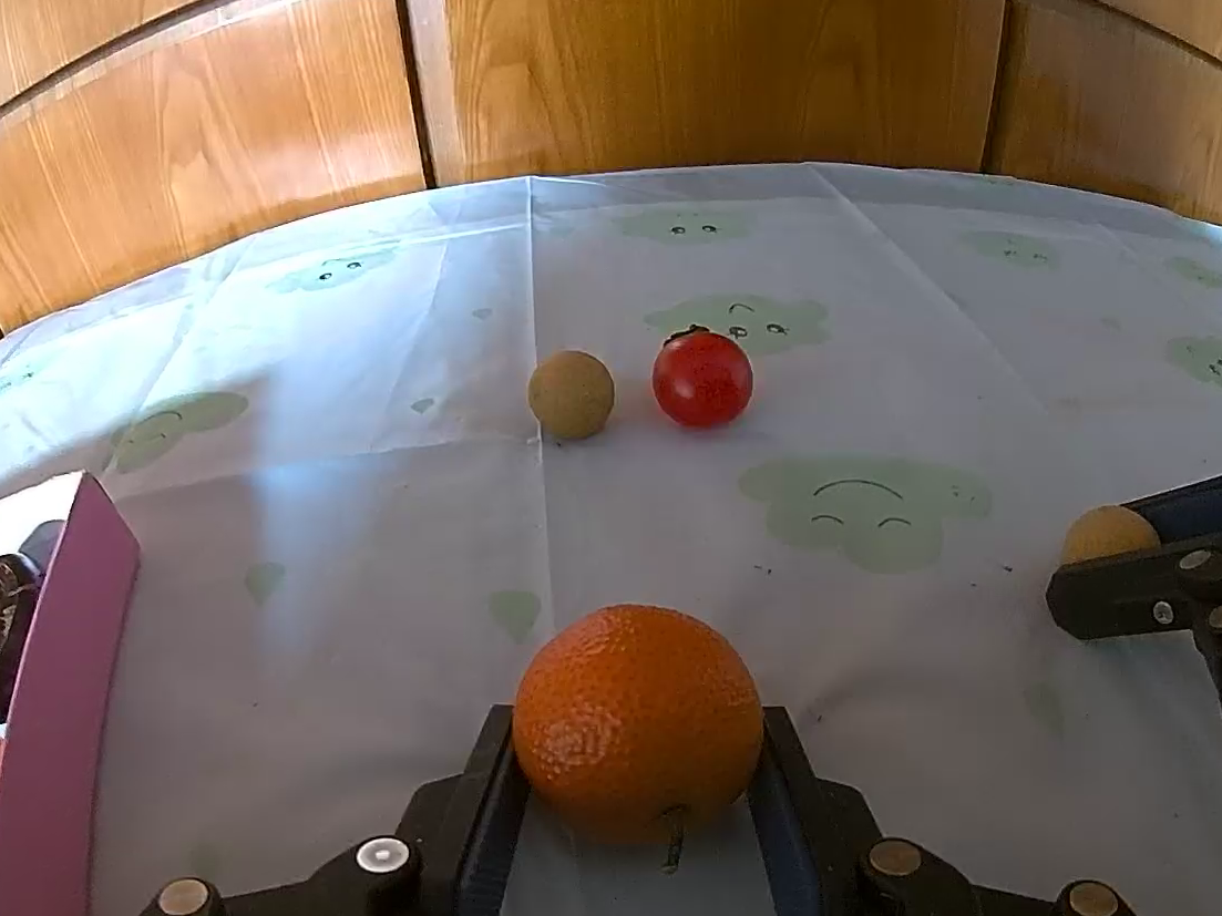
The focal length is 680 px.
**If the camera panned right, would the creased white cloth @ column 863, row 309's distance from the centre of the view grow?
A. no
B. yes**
A

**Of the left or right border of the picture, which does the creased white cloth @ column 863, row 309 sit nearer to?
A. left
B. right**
B

